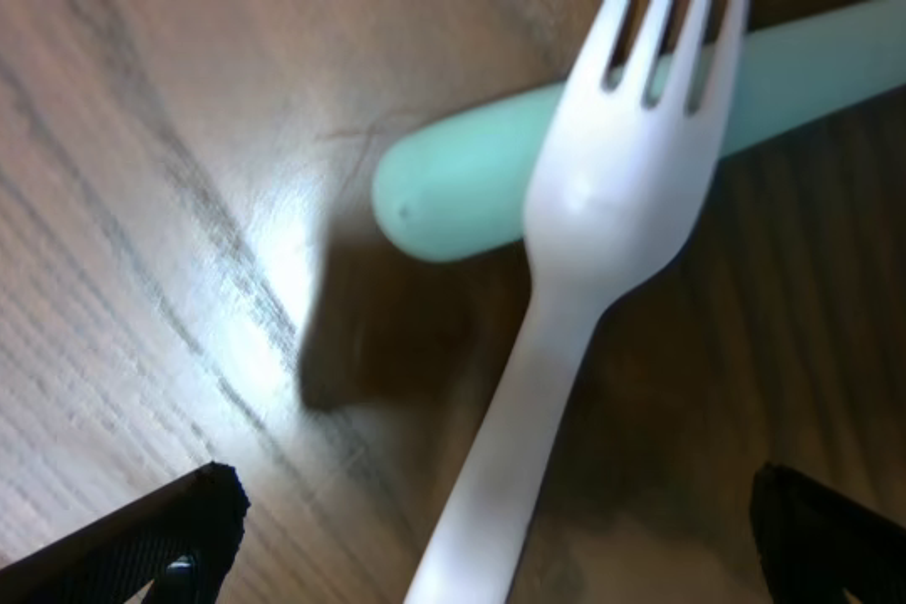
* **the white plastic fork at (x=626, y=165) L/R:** right
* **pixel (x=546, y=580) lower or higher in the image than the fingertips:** lower
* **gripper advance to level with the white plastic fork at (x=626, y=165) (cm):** 1.2
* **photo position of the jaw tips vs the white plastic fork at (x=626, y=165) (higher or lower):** lower
